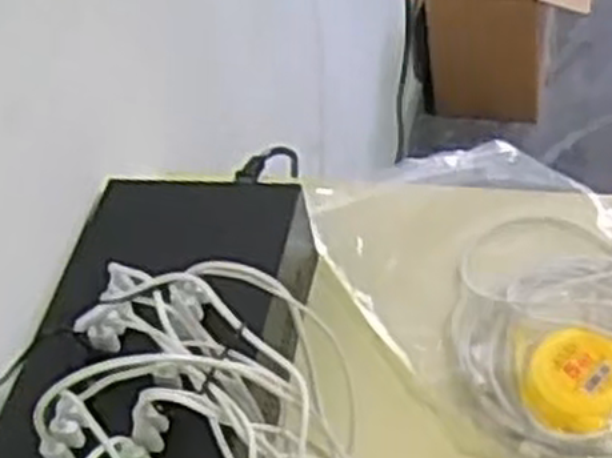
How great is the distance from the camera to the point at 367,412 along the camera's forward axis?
0.72 meters

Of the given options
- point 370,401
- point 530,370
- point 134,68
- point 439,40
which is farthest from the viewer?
point 439,40

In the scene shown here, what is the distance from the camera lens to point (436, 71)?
6.011 ft

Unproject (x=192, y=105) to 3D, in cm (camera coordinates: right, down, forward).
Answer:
(-14.3, -15.7, 139.0)

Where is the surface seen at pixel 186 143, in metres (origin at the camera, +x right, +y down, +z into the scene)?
(-0.153, -0.111, 1.406)

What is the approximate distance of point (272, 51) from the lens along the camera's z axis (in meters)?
1.39

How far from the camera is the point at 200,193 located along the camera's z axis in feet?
2.46

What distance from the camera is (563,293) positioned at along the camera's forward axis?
70.4cm

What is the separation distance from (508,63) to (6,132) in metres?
0.88

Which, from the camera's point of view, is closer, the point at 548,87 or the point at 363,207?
the point at 363,207

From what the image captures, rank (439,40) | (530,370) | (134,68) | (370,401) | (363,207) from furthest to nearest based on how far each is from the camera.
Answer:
1. (439,40)
2. (134,68)
3. (363,207)
4. (370,401)
5. (530,370)

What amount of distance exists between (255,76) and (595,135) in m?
0.66

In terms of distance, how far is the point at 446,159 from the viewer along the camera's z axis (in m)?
0.84

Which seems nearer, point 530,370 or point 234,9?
point 530,370

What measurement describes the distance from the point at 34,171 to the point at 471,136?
0.89 metres

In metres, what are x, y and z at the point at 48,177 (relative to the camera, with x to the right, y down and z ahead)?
(-0.311, -0.062, 1.344)

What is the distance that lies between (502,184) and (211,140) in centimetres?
66.3

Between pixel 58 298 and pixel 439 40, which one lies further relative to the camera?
pixel 439 40

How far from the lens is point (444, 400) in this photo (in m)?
0.66

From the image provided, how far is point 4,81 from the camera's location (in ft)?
4.23

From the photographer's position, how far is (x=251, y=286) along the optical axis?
0.63 m

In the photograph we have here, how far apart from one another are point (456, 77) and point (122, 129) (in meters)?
0.71

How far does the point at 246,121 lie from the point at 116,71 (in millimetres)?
177
